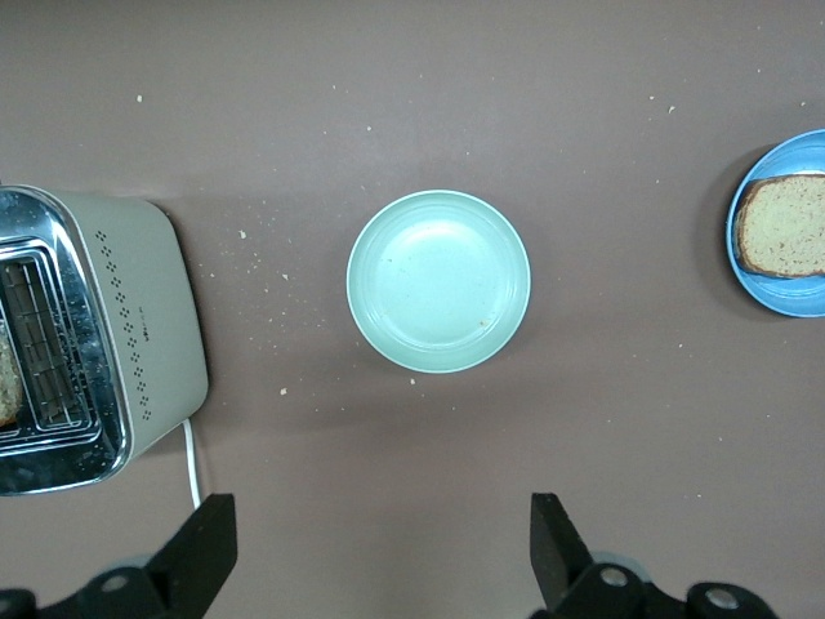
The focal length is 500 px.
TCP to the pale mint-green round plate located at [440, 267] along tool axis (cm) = 40.0
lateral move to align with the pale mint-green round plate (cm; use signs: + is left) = -3.6
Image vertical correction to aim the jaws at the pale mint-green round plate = up
